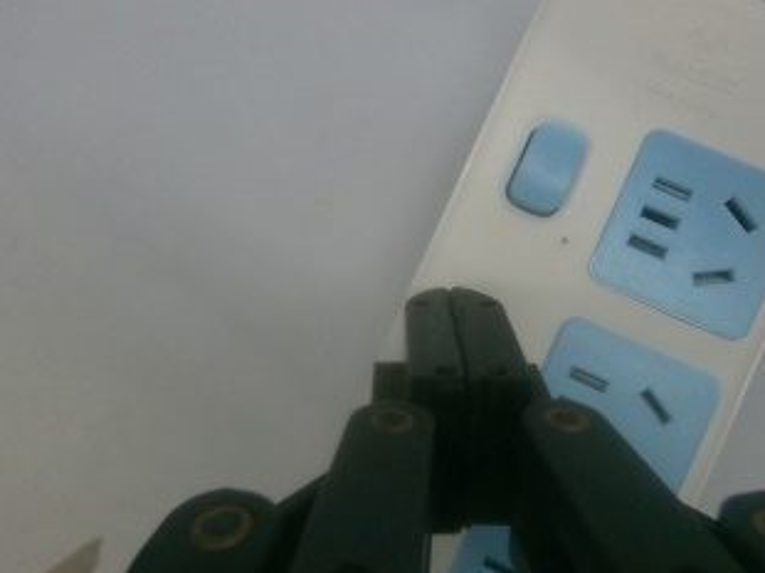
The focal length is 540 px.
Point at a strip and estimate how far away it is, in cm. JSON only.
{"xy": [669, 248], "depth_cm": 10.8}
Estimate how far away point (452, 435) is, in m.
0.076
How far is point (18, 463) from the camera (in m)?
0.148
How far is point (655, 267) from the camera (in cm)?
10.8
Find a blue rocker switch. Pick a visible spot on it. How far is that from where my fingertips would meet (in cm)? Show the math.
Where the fingertips would meet: pixel (443, 327), depth: about 11.2 cm
Blue rocker switch: pixel (546, 166), depth: about 11.0 cm
Forward = object depth - fingertip depth = 11.0 - 11.2 = -0.2 cm
Right of the fingertips: about 2.1 cm
Down from the fingertips: about -3.3 cm
Straight-line distance = sqrt(forward^2 + right^2 + down^2) = sqrt((-0.2)^2 + 2.1^2 + (-3.3)^2) = 3.9 cm
